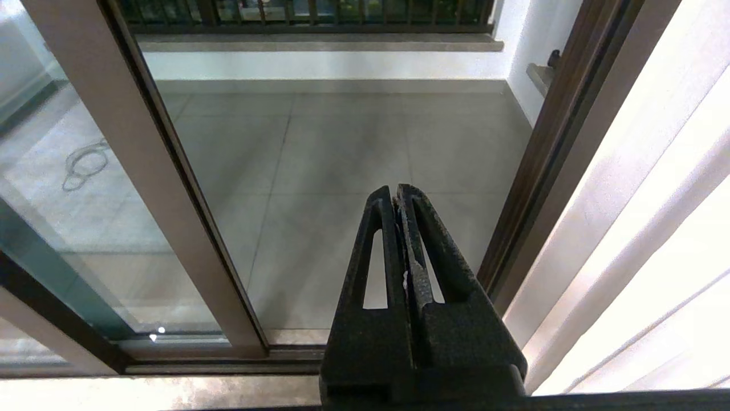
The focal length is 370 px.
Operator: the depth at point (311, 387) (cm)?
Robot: 107.8
